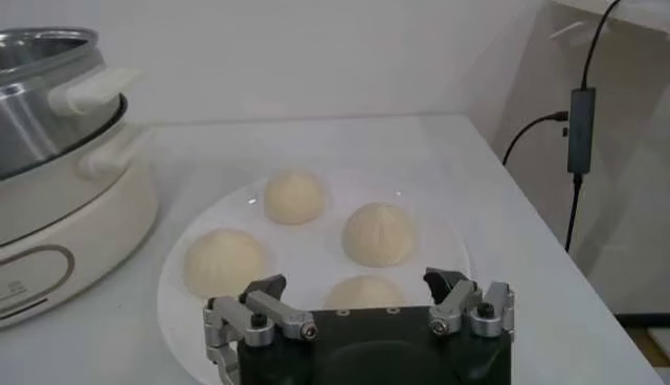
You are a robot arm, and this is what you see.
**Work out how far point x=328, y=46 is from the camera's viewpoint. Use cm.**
about 63.0 centimeters

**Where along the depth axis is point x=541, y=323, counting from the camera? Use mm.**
about 310 millimeters

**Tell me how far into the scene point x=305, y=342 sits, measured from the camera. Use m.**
about 0.143 meters

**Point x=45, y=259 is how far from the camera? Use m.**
about 0.332 meters

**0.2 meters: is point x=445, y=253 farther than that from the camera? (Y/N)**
Y

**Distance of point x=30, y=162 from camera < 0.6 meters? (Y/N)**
Y

